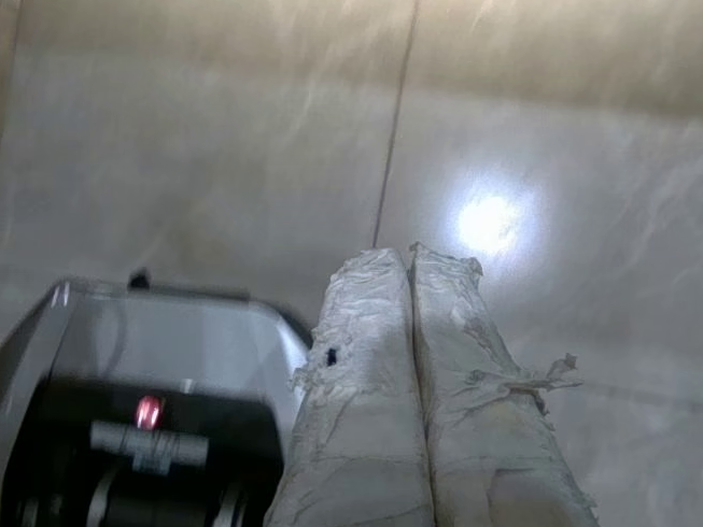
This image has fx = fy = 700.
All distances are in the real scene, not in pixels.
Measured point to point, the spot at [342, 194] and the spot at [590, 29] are 37.0 centimetres apart.
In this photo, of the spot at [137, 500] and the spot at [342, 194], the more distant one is the spot at [342, 194].
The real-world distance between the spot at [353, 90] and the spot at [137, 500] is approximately 57.4 centimetres.
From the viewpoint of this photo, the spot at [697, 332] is 81.9 centimetres away.
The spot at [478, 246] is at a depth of 88.5 centimetres.
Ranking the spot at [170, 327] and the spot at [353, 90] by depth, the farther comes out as the spot at [353, 90].
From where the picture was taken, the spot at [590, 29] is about 88.2 centimetres away.
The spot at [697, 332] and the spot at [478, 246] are 27.8 centimetres apart.
